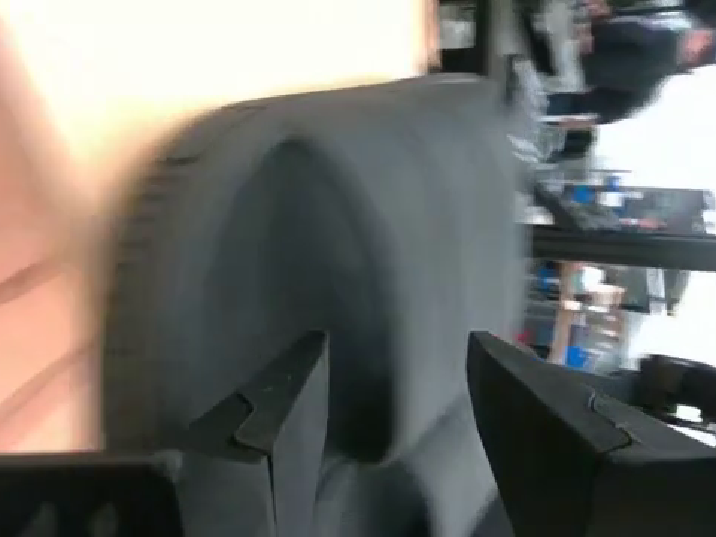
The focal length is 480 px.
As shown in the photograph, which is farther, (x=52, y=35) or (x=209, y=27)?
(x=209, y=27)

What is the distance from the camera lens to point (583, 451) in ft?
0.201

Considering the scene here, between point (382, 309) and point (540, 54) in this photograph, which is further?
point (540, 54)

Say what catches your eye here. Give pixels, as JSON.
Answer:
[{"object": "black slide", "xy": [325, 255]}]

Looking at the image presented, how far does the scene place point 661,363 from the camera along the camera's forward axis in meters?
0.552

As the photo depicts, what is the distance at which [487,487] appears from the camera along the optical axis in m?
0.187

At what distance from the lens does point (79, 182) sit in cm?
23.4

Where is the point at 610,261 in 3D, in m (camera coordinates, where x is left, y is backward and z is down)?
(-0.318, -0.603, -0.008)

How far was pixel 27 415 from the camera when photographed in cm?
22.1

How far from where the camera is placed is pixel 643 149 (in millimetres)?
3519

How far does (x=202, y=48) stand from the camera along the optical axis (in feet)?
0.968

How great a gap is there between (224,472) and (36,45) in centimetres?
23.8

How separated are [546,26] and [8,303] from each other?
1.033 meters

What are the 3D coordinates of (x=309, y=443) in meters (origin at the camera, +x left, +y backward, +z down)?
(0.008, -0.081, 0.030)

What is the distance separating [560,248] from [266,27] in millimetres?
434

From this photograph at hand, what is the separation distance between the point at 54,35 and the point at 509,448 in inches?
9.87

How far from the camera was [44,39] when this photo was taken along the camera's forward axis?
0.213 metres

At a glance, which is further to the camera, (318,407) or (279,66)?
(279,66)
